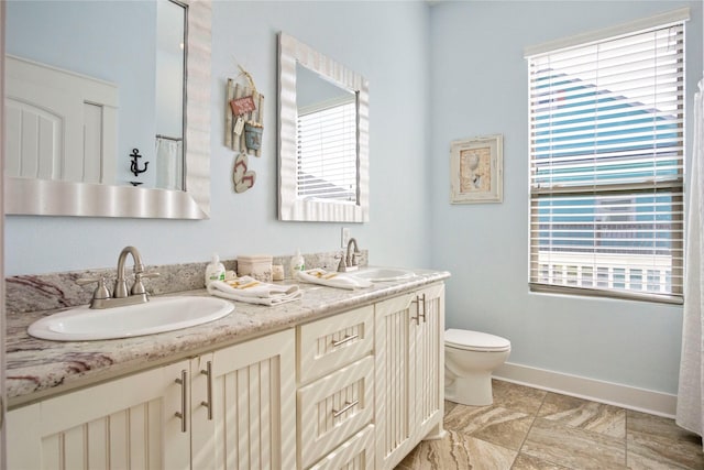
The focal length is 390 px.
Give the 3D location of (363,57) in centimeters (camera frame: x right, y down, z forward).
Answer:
(7, -111, 245)

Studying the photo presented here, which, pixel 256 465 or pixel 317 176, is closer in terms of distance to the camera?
pixel 256 465

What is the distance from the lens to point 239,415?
1029mm

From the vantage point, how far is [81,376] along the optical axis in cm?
71

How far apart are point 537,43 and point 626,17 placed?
515 millimetres

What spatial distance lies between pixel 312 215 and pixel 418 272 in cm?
65

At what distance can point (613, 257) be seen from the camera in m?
2.54

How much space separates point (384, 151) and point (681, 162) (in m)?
1.77

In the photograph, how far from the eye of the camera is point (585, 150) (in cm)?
262

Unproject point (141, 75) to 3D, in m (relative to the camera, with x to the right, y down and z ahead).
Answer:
(-0.73, -0.55, 1.35)

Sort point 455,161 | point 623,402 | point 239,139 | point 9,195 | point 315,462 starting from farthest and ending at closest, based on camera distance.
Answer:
point 455,161 > point 623,402 > point 239,139 > point 315,462 > point 9,195

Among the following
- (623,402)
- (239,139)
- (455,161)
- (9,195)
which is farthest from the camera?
(455,161)

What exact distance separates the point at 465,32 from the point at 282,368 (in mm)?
2952

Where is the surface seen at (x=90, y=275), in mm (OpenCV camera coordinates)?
(-805, 125, 1209)

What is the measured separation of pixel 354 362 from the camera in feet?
4.79

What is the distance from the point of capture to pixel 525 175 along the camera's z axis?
2.82m

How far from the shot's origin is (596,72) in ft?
8.52

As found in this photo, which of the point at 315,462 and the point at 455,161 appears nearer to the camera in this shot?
the point at 315,462

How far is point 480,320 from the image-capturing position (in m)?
3.02

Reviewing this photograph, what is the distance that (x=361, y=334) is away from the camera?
4.91 feet

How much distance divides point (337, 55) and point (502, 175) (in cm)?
148

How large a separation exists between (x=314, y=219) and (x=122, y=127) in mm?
979

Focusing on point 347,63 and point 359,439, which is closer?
point 359,439
